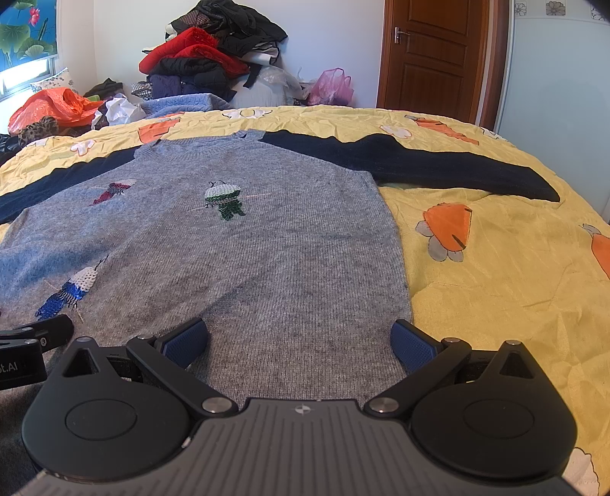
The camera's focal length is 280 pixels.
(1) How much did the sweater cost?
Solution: I can't tell its price from the photo.
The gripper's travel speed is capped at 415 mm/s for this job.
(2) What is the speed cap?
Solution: 415 mm/s
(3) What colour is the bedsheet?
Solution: The bedsheet is mainly yellow.
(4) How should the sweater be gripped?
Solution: Gently, pinching a fold of fabric
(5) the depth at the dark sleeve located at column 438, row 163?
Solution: roughly 31.5 cm
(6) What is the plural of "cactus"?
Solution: Cacti or cactuses
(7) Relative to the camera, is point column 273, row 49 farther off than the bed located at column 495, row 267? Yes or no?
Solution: yes
